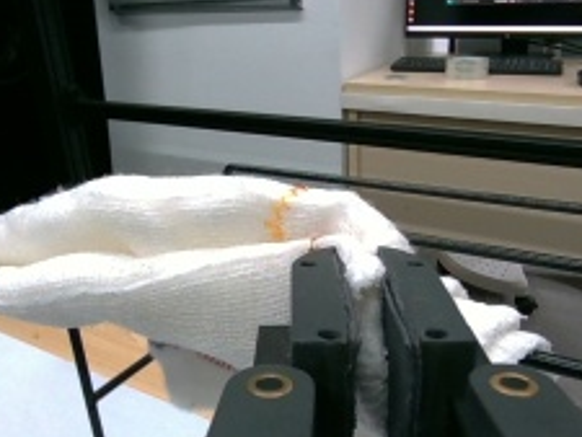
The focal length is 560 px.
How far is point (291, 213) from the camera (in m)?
0.10
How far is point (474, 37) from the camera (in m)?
1.64
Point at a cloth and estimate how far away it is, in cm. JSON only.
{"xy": [156, 254], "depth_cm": 10.6}
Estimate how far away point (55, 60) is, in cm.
145.3
